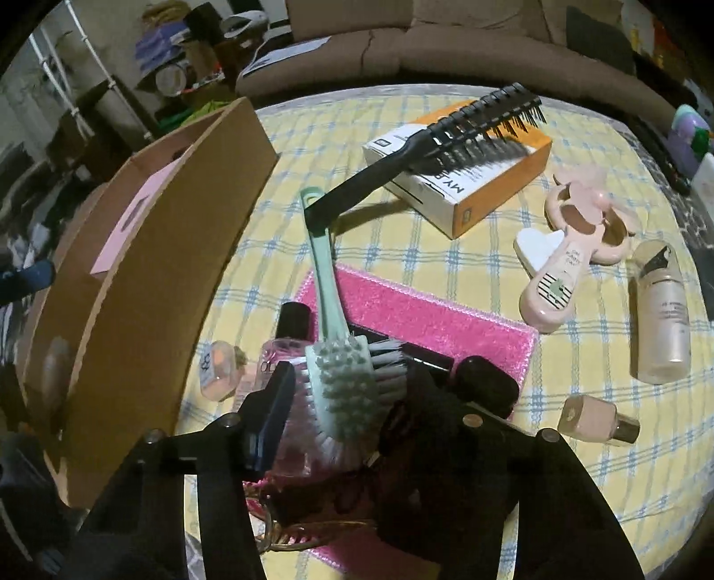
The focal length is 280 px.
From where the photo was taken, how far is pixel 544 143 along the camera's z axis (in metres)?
0.16

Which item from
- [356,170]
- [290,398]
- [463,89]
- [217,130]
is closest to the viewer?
[290,398]

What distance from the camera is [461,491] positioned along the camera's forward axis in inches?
1.97

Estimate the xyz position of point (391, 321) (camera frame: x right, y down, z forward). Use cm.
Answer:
(2.4, 1.5, 16.1)

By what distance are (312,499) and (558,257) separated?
200mm

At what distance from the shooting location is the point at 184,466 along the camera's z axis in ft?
0.20

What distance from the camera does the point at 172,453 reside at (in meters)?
0.06

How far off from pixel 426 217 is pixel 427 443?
6.28 inches

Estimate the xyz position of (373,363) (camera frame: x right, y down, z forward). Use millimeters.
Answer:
(10, 30, 118)

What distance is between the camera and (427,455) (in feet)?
0.22

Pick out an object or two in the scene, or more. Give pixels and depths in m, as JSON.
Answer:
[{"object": "yellow checked cloth", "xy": [446, 249], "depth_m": 0.177}, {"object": "green brush", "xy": [343, 383], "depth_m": 0.113}, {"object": "cardboard box", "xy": [147, 277], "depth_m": 0.137}]

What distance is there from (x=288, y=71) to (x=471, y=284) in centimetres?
93.1

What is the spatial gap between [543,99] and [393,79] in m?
0.56

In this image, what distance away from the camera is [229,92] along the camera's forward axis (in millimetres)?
843

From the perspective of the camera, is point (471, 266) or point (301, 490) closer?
point (301, 490)

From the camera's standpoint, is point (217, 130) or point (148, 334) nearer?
point (148, 334)

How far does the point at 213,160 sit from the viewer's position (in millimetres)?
181

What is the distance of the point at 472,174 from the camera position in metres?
0.16
